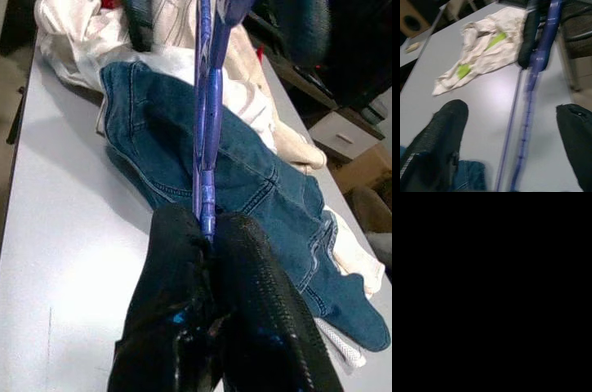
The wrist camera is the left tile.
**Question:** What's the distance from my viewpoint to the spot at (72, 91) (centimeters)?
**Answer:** It's 39.3 cm away.

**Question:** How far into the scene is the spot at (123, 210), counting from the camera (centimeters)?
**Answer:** 33.2 cm or so.

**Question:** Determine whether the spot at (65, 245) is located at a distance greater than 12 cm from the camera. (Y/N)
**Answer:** Y

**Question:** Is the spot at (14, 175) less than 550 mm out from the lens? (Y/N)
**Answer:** Y

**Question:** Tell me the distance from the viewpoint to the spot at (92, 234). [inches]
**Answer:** Around 11.5 in.

